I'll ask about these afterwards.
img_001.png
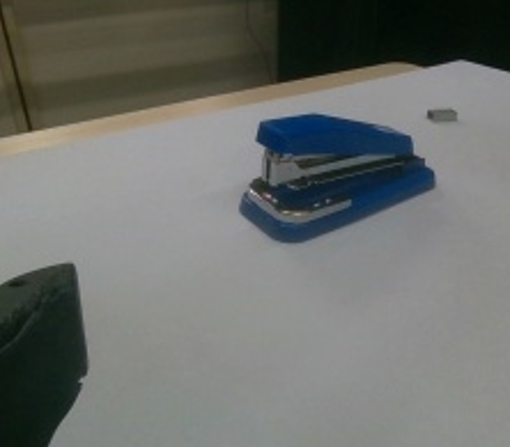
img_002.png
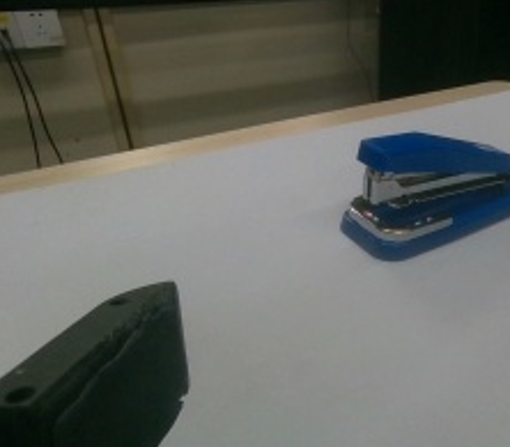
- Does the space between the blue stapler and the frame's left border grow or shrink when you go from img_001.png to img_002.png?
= grow
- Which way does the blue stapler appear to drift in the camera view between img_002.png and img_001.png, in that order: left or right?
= left
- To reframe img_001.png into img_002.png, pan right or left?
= left
